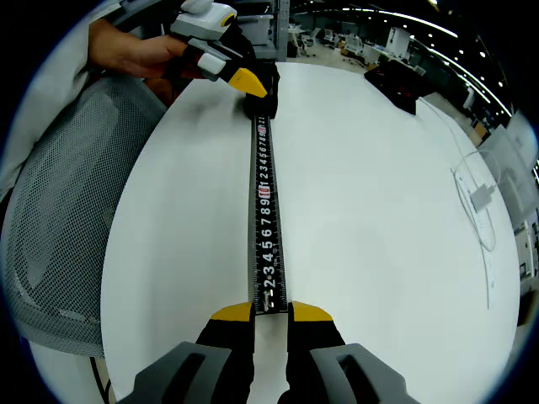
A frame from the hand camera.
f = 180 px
A gripper closing on the tape measure located at <268, 282> needs an opening of about 24mm.
In this image, the depth of the tape measure located at <268, 282> is roughly 120mm.
